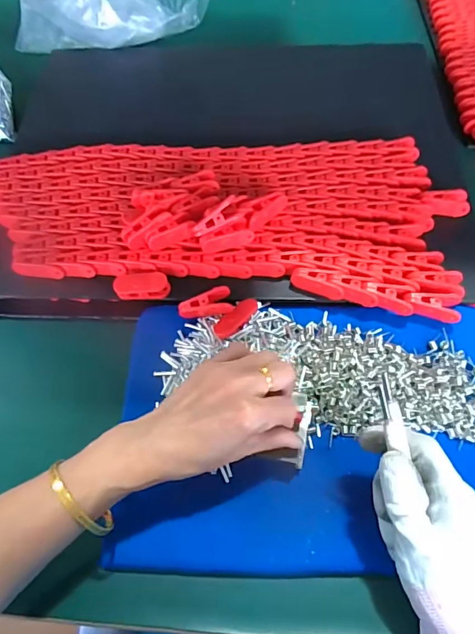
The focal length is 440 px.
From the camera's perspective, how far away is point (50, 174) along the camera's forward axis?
0.46 metres

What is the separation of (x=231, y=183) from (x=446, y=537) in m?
0.35

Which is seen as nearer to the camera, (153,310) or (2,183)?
(153,310)

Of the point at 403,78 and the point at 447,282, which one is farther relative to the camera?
the point at 403,78

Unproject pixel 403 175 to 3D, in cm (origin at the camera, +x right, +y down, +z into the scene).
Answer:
(16.9, -14.4, 44.7)

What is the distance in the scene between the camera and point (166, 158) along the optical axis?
0.47 m

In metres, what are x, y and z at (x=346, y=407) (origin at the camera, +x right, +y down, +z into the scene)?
(0.090, 0.075, 0.359)

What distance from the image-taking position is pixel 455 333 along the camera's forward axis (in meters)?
0.39

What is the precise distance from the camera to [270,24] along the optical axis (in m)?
0.64

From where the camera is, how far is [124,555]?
32.1 cm

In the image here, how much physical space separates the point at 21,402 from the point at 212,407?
1.477 ft

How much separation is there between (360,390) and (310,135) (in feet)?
1.15

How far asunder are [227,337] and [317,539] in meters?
0.17

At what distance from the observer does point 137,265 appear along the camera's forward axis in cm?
40.8

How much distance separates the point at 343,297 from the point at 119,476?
0.23 metres

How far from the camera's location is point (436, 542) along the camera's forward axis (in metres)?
0.26

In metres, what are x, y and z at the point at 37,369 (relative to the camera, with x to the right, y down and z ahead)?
(-0.289, 0.076, 0.631)

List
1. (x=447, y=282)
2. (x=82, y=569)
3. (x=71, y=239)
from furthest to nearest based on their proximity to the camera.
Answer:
(x=71, y=239) → (x=447, y=282) → (x=82, y=569)

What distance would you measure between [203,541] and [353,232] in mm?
298

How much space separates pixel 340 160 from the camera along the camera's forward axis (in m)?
0.46

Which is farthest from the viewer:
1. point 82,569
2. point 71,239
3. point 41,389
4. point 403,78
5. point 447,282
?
point 41,389

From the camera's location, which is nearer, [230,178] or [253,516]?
[253,516]

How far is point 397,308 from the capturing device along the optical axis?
0.38 m
